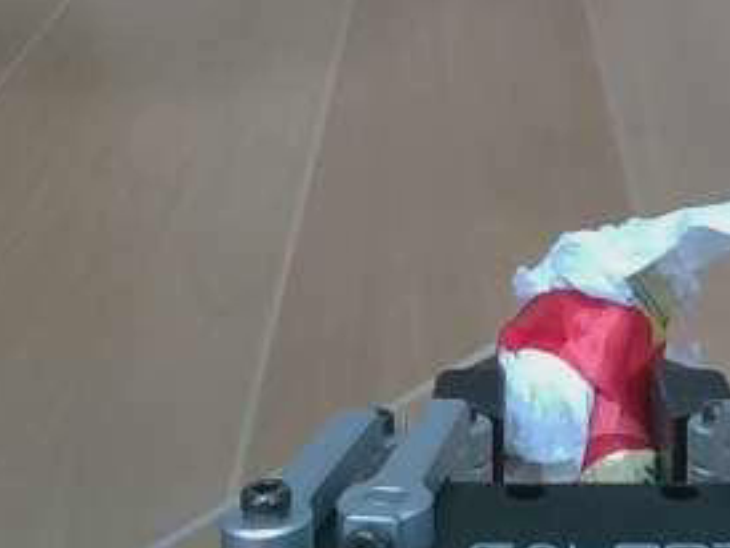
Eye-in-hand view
point (302, 3) depth: 58 cm.
lens-to-point (478, 222) distance: 43 cm.
measured depth of point (86, 392): 34 cm.
